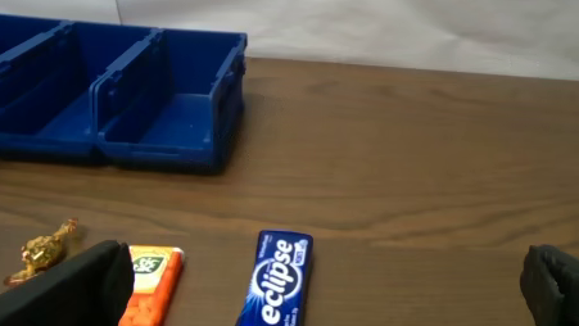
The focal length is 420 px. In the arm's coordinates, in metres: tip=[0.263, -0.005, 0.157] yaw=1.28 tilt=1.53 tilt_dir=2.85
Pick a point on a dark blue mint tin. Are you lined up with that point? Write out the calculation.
Dark blue mint tin: pixel (270, 320)
Spot straight below the gripper: below the picture
Error right in the picture: about -0.026 m
Error up in the picture: about 0.075 m
Picture right, in the arm's axes = (cos(yaw), sin(yaw)) = (cos(1.28), sin(1.28)) = (0.287, 0.958)
Picture up, in the arm's axes = (-sin(yaw), cos(yaw)) = (-0.958, 0.287)
Move = error right * picture right + error up * picture up = -0.026 * (0.287, 0.958) + 0.075 * (-0.958, 0.287) = (-0.079, -0.003) m
Target = tip + move = (0.263, -0.005) + (-0.079, -0.003) = (0.184, -0.008) m
Distance to move = sqrt((-0.079)^2 + (-0.003)^2) = 0.079 m
Lined up (within 0.02 m)? 0.079 >= 0.02, so no
